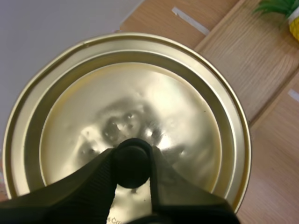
Calculate the distance from the spot at (129, 146) to the lid near (140, 107). -> About 3.2 cm
Tell me the distance from the camera to the lid near (140, 107). -> About 13.6 cm
I want to know how far the spot at (18, 34) is from the camera. -> About 36.1 cm
